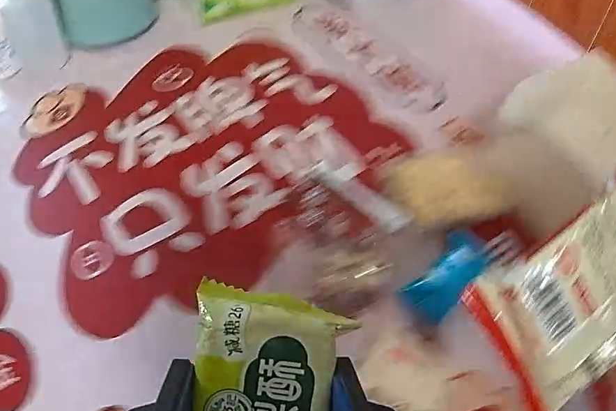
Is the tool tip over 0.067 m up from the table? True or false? True
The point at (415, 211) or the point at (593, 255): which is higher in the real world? point at (593, 255)
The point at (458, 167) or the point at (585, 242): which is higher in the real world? point at (585, 242)
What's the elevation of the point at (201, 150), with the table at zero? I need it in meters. 0.00
